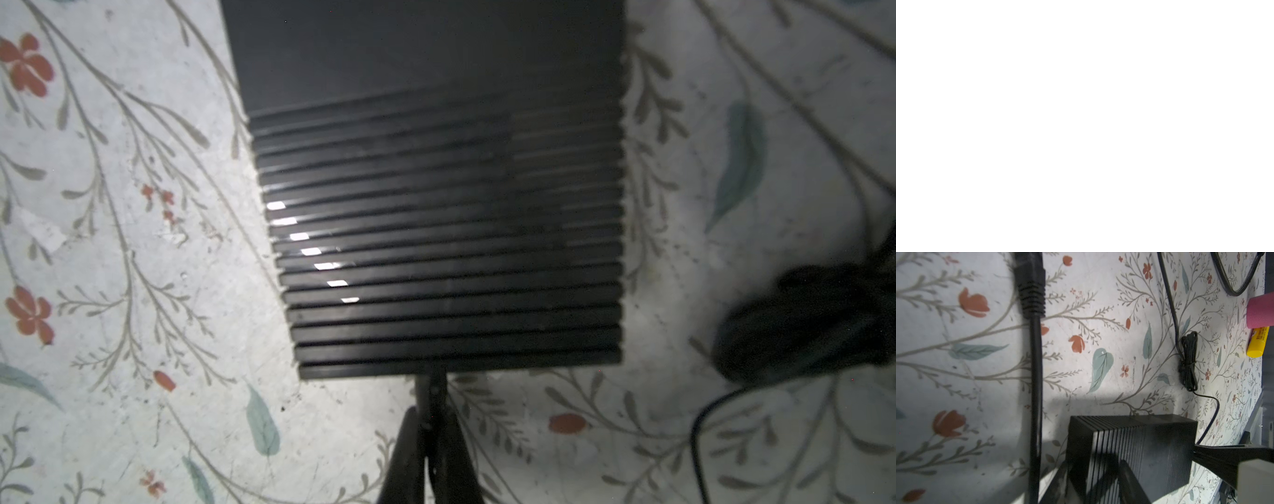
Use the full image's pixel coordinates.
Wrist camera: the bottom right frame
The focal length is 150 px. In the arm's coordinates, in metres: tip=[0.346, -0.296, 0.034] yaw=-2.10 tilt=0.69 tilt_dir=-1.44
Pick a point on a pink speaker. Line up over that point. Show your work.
Pink speaker: at (1267, 309)
Spot straight below the gripper: (1091, 470)
Gap right in the picture ≈ 0.401 m
Gap up in the picture ≈ 0.176 m
Picture right, in the arm's axes = (cos(yaw), sin(yaw)) = (cos(-2.10), sin(-2.10)) = (-0.505, -0.863)
Picture up, in the arm's axes = (-sin(yaw), cos(yaw)) = (0.863, -0.505)
Move = gap right × picture right + gap up × picture up = 0.401 × (-0.505, -0.863) + 0.176 × (0.863, -0.505) = (-0.051, -0.435) m
Goal = tip + move = (0.346, -0.296) + (-0.051, -0.435) = (0.295, -0.731) m
Distance to move = √((-0.051)² + (-0.435)²) = 0.438 m
Lined up before the move (within 0.02 m)? 0.438 ≥ 0.02, so no
